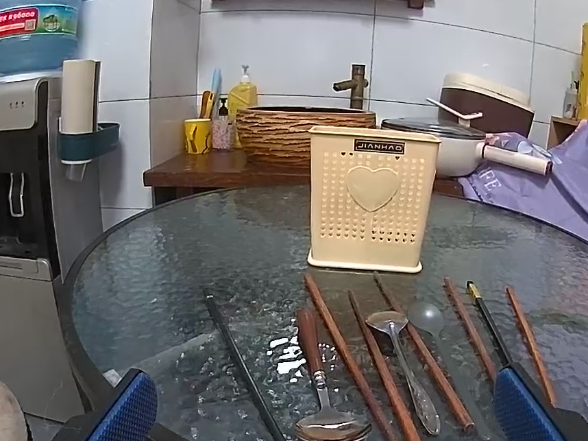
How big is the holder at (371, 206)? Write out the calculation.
True size ≈ 16.1 cm
Edge pixels: (367, 269), (375, 129)
Size in pixels = √((375 - 367)² + (269 - 129)²) = 140 px
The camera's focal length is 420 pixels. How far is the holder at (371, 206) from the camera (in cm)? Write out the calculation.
Depth = focal length × true size / size in pixels = 420 × 16.1 / 140 = 48.3 cm
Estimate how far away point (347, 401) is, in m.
0.278
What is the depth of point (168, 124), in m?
1.125
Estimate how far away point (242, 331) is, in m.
0.355
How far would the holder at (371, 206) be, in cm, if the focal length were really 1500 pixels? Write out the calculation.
Depth = focal length × true size / size in pixels = 1500 × 16.1 / 140 = 172.5 cm
